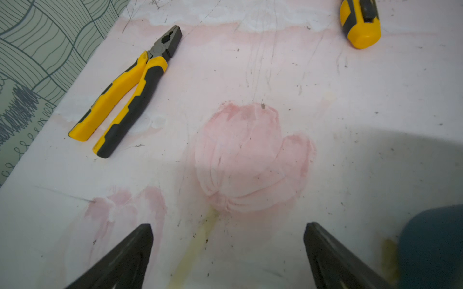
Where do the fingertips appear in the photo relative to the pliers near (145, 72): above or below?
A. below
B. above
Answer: A. below
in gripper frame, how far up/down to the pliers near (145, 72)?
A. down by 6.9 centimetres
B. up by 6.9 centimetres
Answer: B. up by 6.9 centimetres
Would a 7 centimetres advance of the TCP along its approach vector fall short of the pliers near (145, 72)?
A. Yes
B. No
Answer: A. Yes
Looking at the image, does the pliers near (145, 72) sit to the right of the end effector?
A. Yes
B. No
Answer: B. No
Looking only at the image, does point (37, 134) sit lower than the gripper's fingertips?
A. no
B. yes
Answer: A. no
